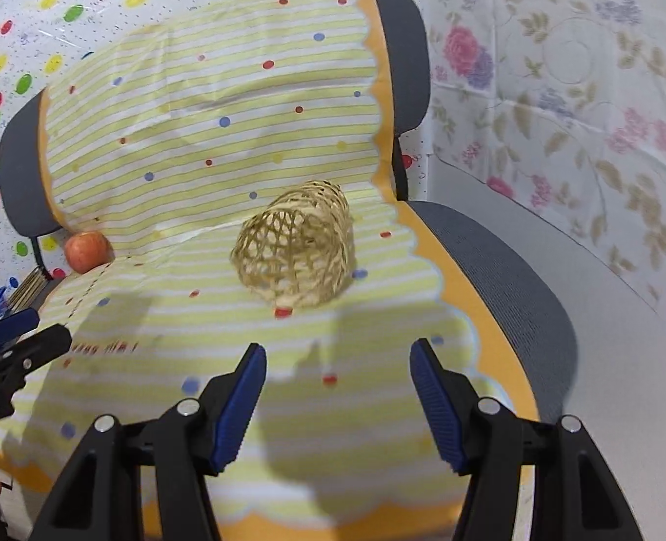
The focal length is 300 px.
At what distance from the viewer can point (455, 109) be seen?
54.1cm

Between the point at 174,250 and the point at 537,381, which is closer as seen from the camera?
the point at 537,381

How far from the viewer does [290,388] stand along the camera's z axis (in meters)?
0.186

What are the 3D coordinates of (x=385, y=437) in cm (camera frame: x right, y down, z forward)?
(3.0, 9.5, 15.1)

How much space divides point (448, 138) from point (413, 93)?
0.997ft

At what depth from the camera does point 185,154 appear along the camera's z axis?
356 mm

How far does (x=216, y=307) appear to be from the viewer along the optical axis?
0.258 metres

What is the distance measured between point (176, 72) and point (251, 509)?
471 mm

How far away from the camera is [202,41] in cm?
29.4

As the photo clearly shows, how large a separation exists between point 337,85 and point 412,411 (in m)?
0.374

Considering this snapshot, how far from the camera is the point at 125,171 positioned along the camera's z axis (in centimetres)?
34.1

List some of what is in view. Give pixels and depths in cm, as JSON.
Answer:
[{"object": "basket", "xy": [296, 254], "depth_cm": 21.9}]

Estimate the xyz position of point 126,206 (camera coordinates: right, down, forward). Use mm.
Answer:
(-314, -99, 372)

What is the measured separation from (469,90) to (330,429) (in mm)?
617

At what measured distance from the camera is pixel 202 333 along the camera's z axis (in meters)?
0.230

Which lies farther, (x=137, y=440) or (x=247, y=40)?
(x=247, y=40)

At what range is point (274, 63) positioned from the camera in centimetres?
32.0

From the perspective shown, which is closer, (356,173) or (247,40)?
(247,40)
